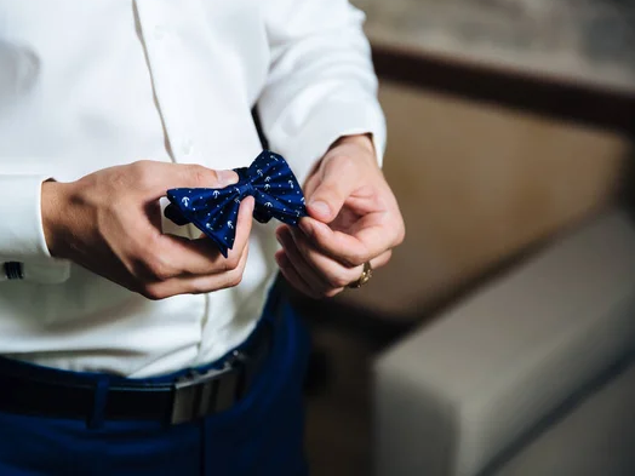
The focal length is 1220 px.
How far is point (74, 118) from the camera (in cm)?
96.0
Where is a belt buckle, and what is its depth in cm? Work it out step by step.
Pixel: (207, 391)
Opposite edges: (171, 416), (245, 359)
Size in the image = sqrt((245 - 171)^2 + (416 - 359)^2) = 93 px
Actual size ≈ 8.3 cm
Depth = focal length * actual size / size in the image = 1220 * 8.3 / 93 = 108.9 cm
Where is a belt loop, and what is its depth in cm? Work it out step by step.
Pixel: (98, 403)
Opposite edges: (93, 428), (104, 376)
Size in the image = sqrt((104 - 93)^2 + (428 - 376)^2) = 53 px
Actual size ≈ 4.5 cm
Depth = focal length * actual size / size in the image = 1220 * 4.5 / 53 = 103.6 cm
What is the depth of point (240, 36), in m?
1.048
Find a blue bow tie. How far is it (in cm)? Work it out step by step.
Pixel: (229, 198)
Opposite edges: (169, 218), (298, 184)
Size in the image = sqrt((298 - 169)^2 + (218 - 184)^2) = 133 px
Actual size ≈ 10.2 cm
Depth = focal length * actual size / size in the image = 1220 * 10.2 / 133 = 93.6 cm
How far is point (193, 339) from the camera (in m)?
1.046
